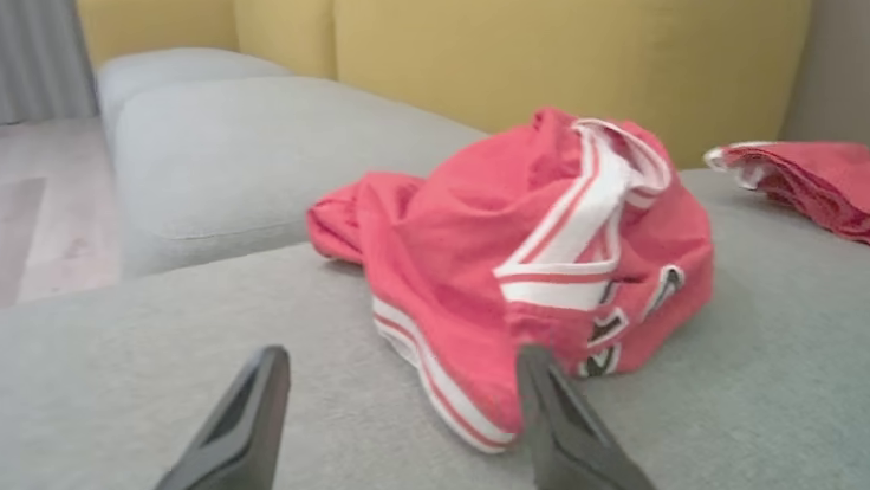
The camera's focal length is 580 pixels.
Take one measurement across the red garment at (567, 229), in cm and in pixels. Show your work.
Real size: about 16.9 cm
Opposite edges: (386, 340), (673, 165)
Size in pixels = sqrt((673 - 386)^2 + (340 - 165)^2) = 336 px
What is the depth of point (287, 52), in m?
1.917
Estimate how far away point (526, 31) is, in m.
0.882
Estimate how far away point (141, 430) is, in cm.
24.7
